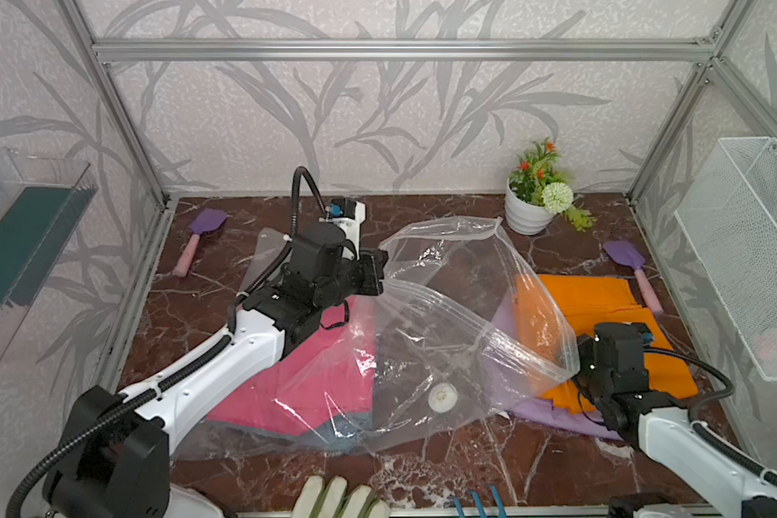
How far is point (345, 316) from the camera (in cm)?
75.6
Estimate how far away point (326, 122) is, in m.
1.120
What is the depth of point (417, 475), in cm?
82.8
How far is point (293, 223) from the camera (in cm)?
62.5
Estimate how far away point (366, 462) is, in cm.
83.9
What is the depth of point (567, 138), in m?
1.166
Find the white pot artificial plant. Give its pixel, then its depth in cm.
(537, 191), 104.1 cm
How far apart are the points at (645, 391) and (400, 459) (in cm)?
39.7
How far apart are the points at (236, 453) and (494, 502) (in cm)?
43.0
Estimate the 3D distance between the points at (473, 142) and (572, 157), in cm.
24.9
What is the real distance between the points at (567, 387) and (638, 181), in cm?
62.4
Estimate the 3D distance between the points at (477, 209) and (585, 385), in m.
0.540
